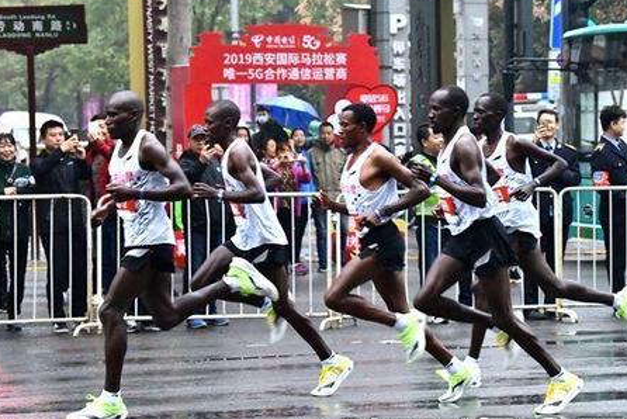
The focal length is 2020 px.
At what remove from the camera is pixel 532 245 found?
40.7ft

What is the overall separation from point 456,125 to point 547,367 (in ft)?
4.80

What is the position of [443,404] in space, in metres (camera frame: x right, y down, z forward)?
(0.73, 1.09, 11.27)

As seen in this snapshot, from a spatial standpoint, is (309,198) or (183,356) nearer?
(183,356)

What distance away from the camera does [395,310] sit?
12.0 metres

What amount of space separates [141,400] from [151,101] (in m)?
17.0

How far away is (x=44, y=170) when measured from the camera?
16.8 metres

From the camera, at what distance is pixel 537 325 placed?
53.8 ft

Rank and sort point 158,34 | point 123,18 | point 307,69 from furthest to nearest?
1. point 123,18
2. point 158,34
3. point 307,69

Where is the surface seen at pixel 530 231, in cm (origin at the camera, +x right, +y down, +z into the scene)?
(134, 13, 1245)

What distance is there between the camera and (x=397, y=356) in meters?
14.1

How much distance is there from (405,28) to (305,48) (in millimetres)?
7259

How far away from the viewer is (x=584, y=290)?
40.7 ft

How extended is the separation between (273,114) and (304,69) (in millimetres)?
9704

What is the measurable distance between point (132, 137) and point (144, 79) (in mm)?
18500

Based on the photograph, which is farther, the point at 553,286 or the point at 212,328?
the point at 212,328

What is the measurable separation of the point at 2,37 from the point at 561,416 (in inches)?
436

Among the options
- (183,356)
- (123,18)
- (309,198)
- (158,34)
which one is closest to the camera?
(183,356)

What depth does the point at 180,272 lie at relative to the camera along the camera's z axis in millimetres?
20237

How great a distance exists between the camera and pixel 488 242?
1129 centimetres

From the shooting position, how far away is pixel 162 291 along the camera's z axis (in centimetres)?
1119

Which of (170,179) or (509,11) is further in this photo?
(509,11)

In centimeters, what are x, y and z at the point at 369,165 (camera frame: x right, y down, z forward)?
(33, -26, 1182)
